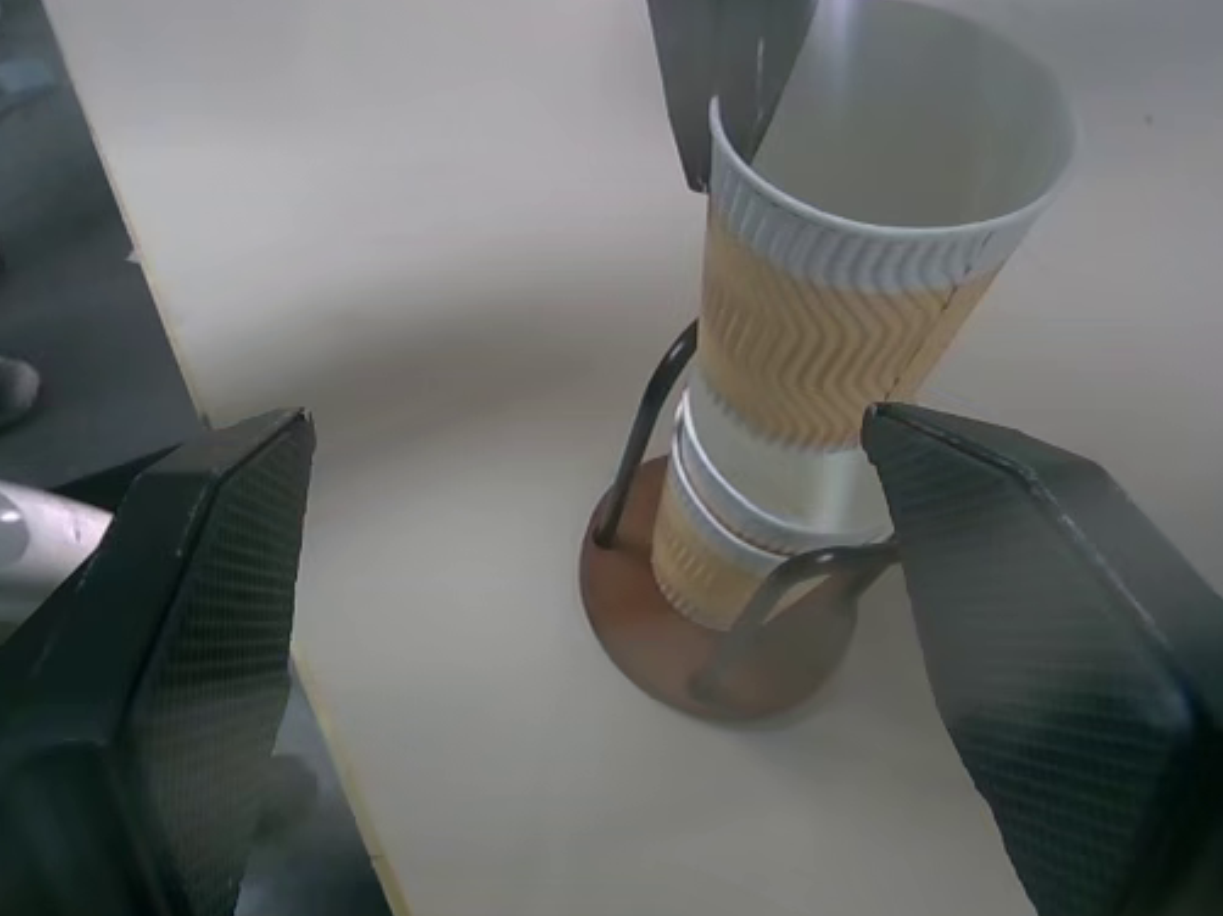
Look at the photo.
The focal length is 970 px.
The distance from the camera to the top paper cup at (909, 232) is 17.0 cm.
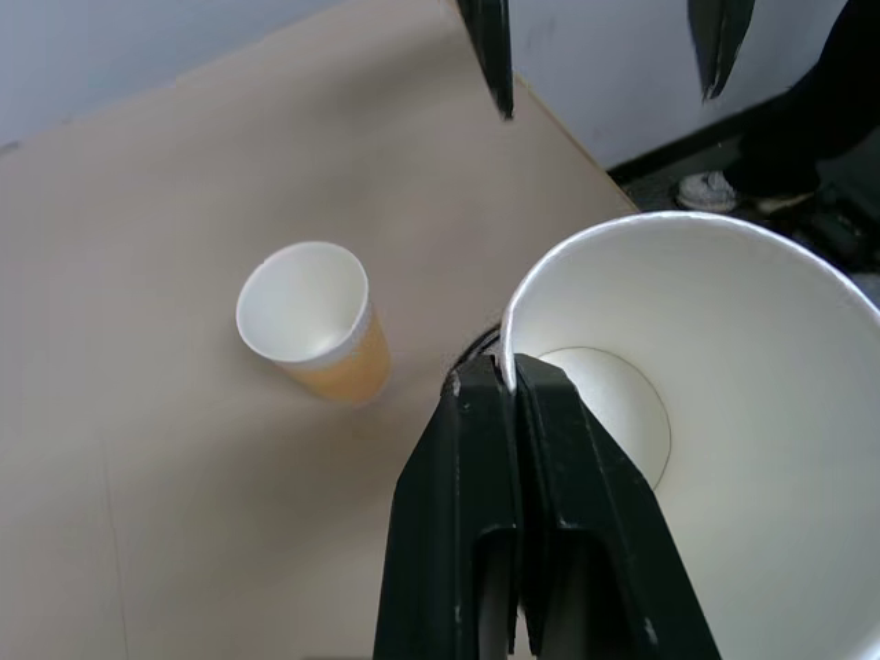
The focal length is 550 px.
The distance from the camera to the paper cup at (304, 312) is 30.0 cm.
